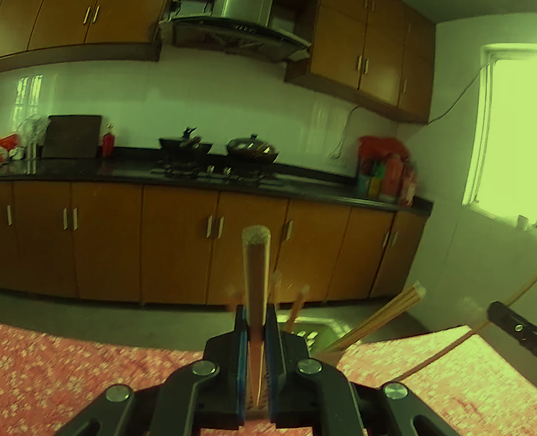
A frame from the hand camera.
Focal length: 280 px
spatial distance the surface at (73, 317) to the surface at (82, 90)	144 centimeters
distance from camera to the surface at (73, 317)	117 centimeters
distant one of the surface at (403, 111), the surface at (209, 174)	the surface at (403, 111)
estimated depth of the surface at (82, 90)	141 centimeters
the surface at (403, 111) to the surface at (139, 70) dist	188 centimeters
